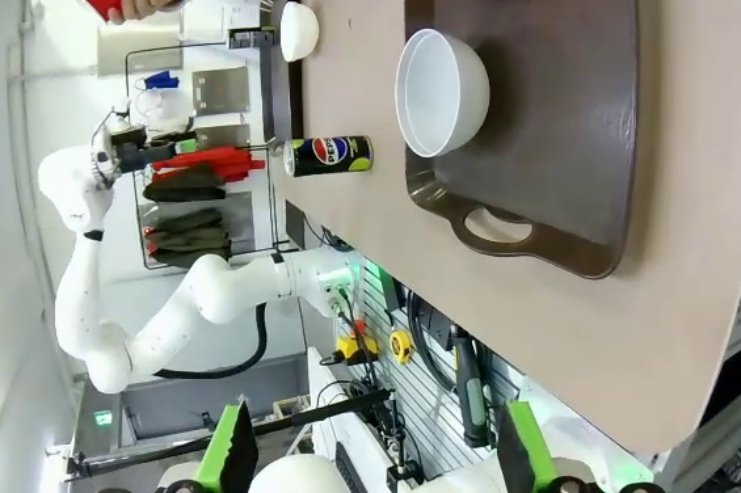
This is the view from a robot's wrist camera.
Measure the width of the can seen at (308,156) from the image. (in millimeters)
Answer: Looks like 49 millimeters.
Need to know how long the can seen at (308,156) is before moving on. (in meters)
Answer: Approximately 0.121 meters.
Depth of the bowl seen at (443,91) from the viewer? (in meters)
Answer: Close to 0.418 meters.
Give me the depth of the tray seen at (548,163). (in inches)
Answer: 13.4 inches, roughly.
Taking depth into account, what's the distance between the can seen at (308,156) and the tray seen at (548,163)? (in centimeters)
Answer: Estimated: 35.6 centimeters.
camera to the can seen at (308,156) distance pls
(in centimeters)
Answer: It's about 61.3 centimeters away.
